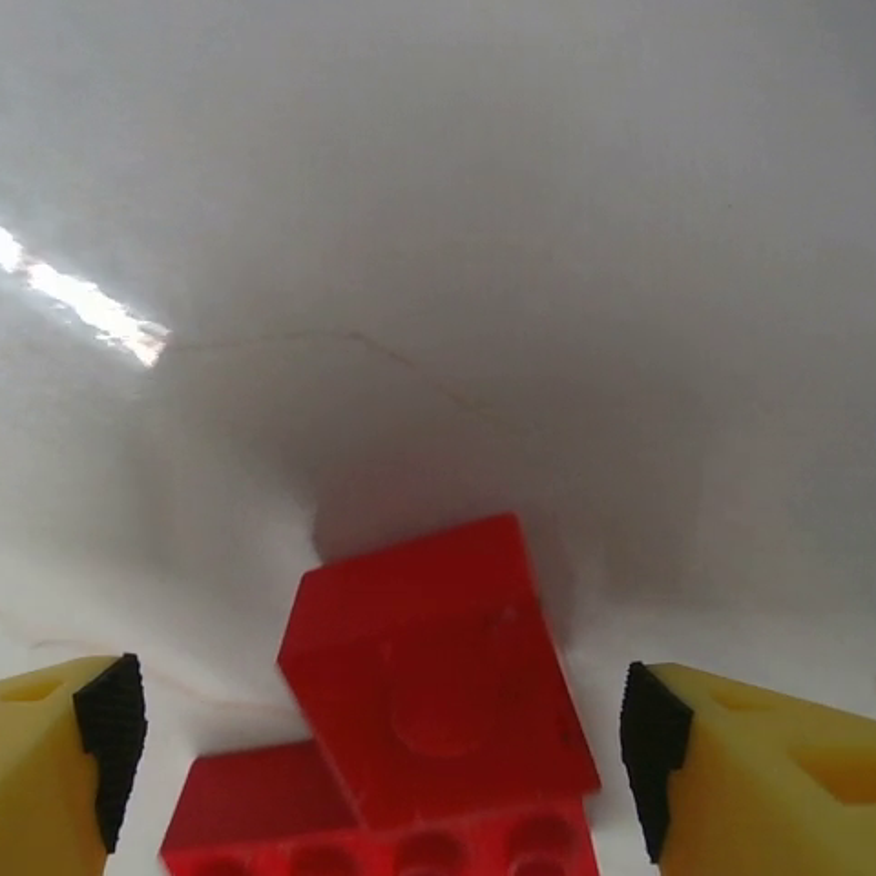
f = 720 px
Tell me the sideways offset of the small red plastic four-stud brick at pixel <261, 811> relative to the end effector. left: 1.9 centimetres
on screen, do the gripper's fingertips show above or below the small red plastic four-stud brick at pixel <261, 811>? above
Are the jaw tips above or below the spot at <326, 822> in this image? above
